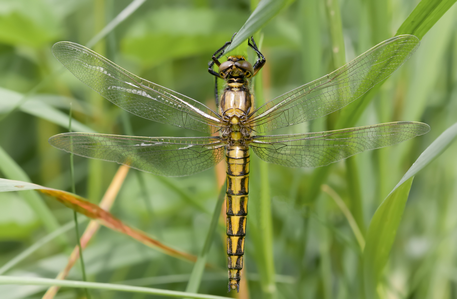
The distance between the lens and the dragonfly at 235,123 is 9.5 centimeters.
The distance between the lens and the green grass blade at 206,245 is 8.0 centimeters.
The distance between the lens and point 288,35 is 11.9 centimeters.
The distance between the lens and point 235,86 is 9.6 centimeters.
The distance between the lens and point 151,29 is 11.8 centimeters.
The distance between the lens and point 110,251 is 11.1 centimeters.
